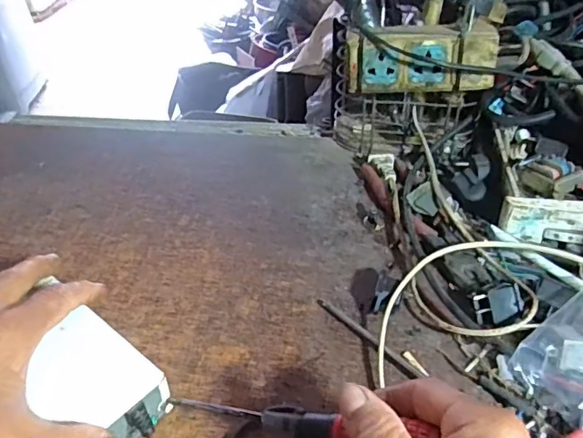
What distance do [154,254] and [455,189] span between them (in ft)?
0.93

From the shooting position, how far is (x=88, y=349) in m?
0.34

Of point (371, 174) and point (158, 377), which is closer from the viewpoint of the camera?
point (158, 377)

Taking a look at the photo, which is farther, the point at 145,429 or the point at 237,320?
the point at 237,320

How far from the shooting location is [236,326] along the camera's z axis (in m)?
0.40

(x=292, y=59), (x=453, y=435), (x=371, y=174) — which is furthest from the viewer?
(x=292, y=59)

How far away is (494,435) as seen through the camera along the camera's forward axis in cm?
22.2

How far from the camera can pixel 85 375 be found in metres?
0.32

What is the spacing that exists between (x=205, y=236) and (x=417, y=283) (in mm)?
190

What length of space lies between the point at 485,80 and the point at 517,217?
0.13 meters

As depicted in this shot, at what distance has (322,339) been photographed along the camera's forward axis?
393 mm

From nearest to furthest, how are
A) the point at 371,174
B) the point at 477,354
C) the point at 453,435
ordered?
1. the point at 453,435
2. the point at 477,354
3. the point at 371,174

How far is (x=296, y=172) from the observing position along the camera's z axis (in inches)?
21.85

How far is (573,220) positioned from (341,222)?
0.643 ft

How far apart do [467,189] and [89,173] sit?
15.08 inches

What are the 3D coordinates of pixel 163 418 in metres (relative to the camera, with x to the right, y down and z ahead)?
(-0.083, 0.129, 0.343)

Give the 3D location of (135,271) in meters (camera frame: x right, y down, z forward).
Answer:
(-0.132, 0.044, 0.446)

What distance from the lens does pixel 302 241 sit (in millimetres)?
474

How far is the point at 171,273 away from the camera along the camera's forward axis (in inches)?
17.49

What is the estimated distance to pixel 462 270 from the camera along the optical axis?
437mm

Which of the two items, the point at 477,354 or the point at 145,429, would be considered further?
the point at 477,354

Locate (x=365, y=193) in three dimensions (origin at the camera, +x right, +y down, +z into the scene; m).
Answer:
(0.073, -0.025, 0.529)

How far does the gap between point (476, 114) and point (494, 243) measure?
175 millimetres
